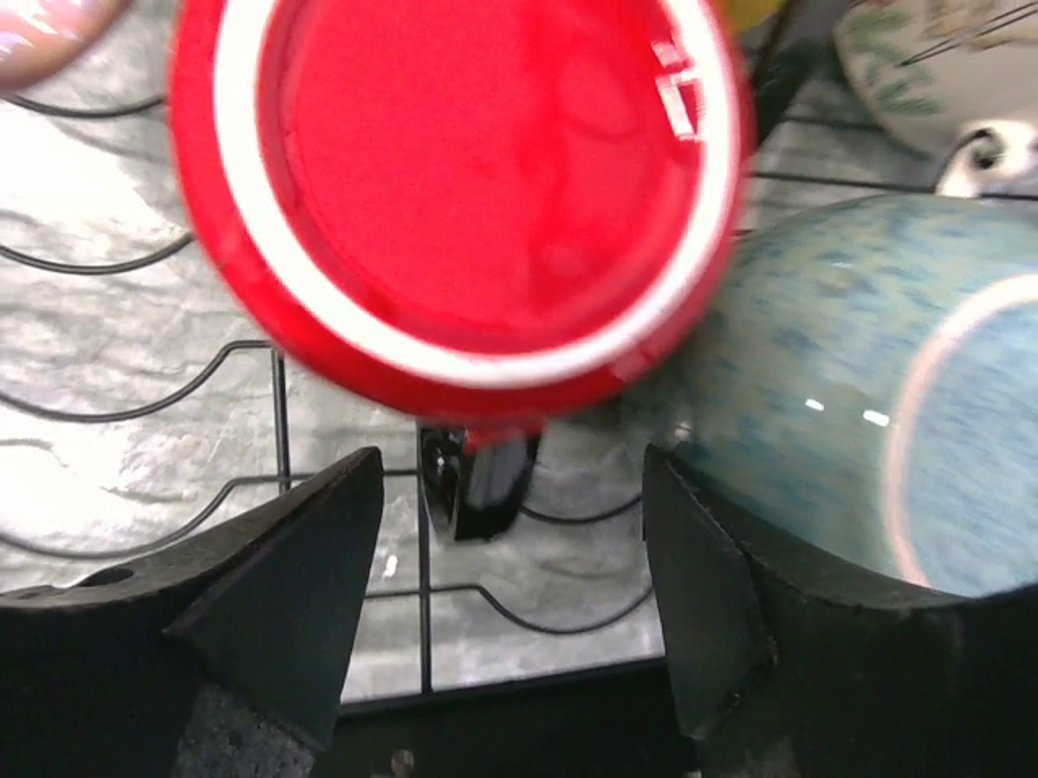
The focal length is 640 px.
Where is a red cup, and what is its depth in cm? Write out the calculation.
Location: (463, 179)
Opposite edges: (193, 225), (733, 225)
Apparent size = 733 - 193 = 540 px
Actual size: about 7.3 cm
Distance from the camera = focal length * actual size / apparent size = 640 * 7.3 / 540 = 8.7 cm
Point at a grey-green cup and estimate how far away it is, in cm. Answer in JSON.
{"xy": [844, 389], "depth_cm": 11.5}
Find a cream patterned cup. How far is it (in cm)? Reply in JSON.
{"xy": [925, 65], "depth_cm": 17.3}
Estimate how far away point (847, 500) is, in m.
0.12
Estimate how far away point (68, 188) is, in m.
0.16
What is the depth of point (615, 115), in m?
0.09
